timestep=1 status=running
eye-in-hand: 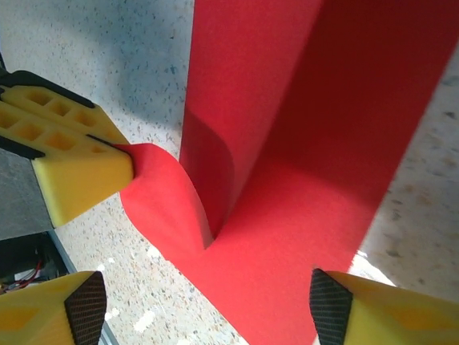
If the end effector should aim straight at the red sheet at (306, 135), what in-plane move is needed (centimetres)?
right 3.5 and up 3.4
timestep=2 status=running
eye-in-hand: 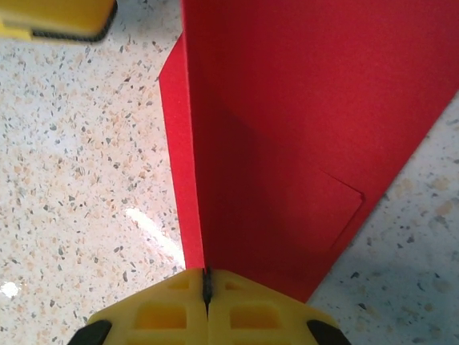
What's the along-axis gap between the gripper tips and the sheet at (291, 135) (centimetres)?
3.0
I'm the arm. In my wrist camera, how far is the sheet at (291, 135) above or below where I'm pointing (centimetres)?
up 3.7
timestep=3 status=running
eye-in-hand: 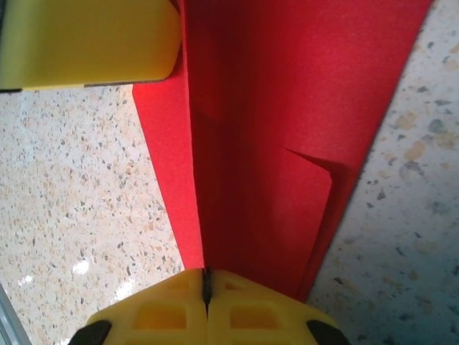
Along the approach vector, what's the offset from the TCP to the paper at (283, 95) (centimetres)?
2.0
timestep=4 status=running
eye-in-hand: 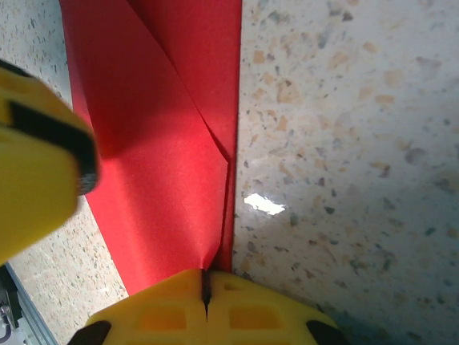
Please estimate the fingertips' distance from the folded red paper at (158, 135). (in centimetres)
4.8
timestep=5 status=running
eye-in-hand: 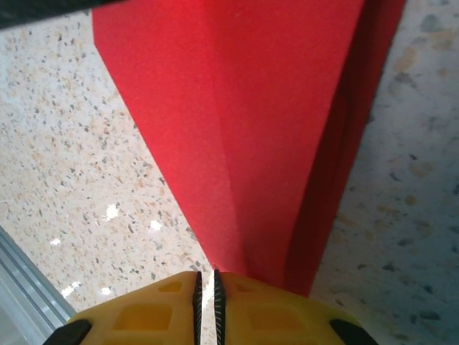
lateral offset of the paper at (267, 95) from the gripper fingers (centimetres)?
right 1.4
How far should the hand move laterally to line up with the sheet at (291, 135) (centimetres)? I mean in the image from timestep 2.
right 2.7
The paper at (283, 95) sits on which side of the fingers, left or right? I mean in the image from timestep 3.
right
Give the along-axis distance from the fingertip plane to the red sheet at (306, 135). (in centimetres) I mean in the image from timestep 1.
3.7
